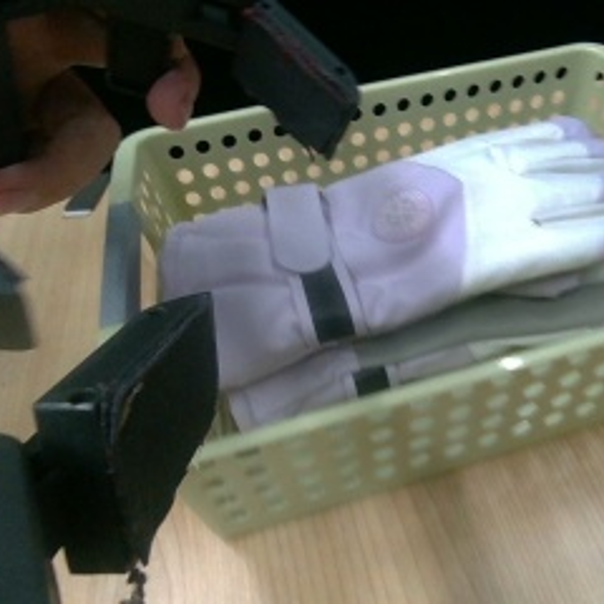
[INFO] the glove @ (509, 207) depth from viewpoint: 24.9 cm
[INFO] camera range to the round lilac embossed badge @ (406, 210): 25.3 cm
[INFO] the round lilac embossed badge @ (406, 210)_width: 2.8 cm
